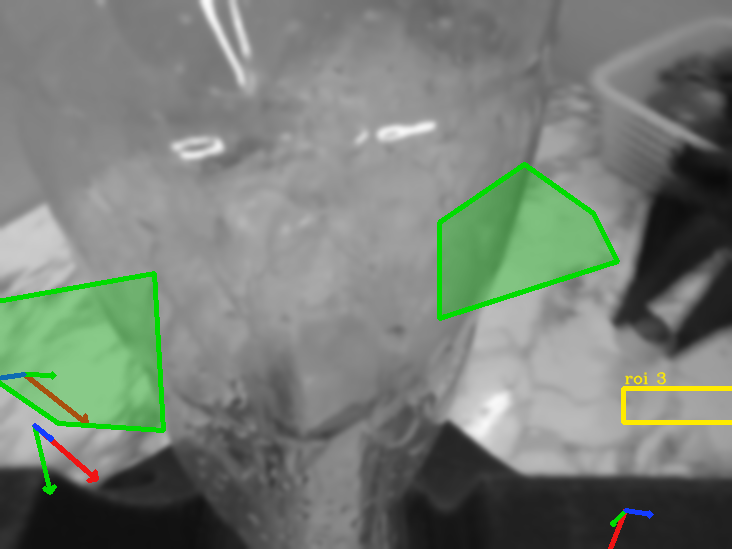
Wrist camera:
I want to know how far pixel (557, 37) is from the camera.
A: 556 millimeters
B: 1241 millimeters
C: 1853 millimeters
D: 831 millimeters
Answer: D
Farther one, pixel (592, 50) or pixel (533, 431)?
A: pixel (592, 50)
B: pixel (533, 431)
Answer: A
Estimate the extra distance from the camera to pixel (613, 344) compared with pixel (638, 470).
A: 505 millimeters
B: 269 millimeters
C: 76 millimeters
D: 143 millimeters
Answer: C
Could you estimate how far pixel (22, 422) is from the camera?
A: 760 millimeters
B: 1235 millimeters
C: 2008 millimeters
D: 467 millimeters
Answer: D
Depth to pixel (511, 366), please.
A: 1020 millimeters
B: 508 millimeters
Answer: B
